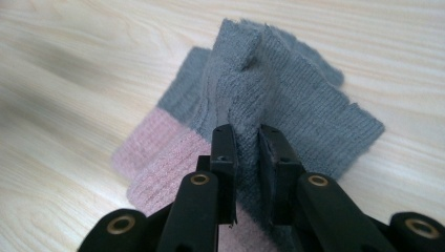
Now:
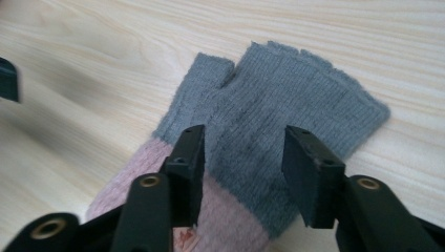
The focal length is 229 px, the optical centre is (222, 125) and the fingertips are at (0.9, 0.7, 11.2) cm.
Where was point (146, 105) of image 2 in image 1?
[137, 81]
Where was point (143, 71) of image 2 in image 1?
[131, 51]
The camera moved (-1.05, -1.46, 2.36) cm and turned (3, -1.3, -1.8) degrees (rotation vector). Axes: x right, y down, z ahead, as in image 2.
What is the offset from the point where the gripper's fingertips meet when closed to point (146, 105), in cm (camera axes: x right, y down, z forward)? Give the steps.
In image 1: (137, 81)
Lens distortion: small
With the camera's turn undone = (137, 81) rotated by (-3, 1.3, 1.8) degrees = (145, 91)
Disparity in y = 91 - 105 = -14 px
Pixels from centre = 91 - 125 = -34 px
Depth = (focal length * move down - pixels from centre * move ahead) / disparity = (229 * (-1.46) - (-34) * 2.36) / (-14) = (-334.34 - (-80.24)) / (-14) = -254.1 / (-14) = 18.1 cm
Right of the camera = (x - centre x) * depth / focal length = (146 - 222) * 18.1 / 229 = -6.0 cm
Down from the camera = (y - centre y) * depth / focal length = (105 - 125) * 18.1 / 229 = -1.6 cm
From the fingertips = (right, down, depth) - fingertips = (-6.0, -1.6, 18.1) - (0.9, 0.7, 11.2) = (-6.9, -2.3, 6.9) cm
If I closed now, would that point be between the fingertips? no
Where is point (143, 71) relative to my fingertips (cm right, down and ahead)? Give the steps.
In image 1: (131, 51)
Lens distortion: small
With the camera's turn undone = (131, 51) rotated by (-3, 1.3, 1.8) degrees = (140, 62)
Disparity in y = 62 - 71 = -9 px, too small to triangulate
Depth ~ 19.1 cm
Right of the camera = (x - centre x) * depth / focal length = (143 - 222) * 19.1 / 229 = -6.6 cm
Down from the camera = (y - centre y) * depth / focal length = (71 - 125) * 19.1 / 229 = -4.5 cm
From the fingertips = (right, down, depth) - fingertips = (-6.6, -4.5, 19.1) - (0.9, 0.7, 11.2) = (-7.5, -5.2, 7.9) cm
If I closed now, would that point be between the fingertips? no
